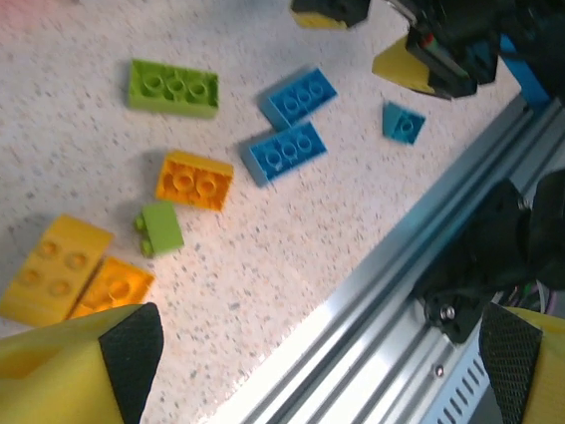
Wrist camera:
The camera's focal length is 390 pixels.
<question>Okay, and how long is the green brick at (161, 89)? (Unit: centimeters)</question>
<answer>6.3 centimeters.</answer>
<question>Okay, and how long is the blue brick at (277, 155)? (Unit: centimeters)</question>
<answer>6.8 centimeters.</answer>
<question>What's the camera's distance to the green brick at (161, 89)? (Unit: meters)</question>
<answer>0.287 meters.</answer>
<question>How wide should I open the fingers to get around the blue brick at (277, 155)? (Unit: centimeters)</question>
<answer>3.1 centimeters.</answer>
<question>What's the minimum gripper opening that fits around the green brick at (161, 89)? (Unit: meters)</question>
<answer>0.036 meters.</answer>
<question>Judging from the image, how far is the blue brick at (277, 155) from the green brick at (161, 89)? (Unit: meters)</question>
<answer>0.099 meters.</answer>
